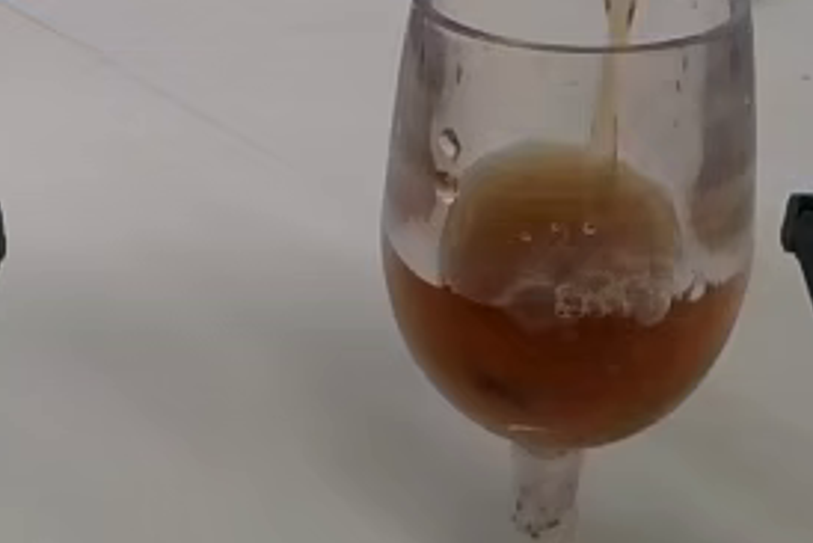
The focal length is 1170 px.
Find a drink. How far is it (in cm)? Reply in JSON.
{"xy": [568, 327], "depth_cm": 20.9}
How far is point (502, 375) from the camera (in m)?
0.22
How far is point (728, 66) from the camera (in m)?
0.20
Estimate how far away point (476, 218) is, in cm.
21.0
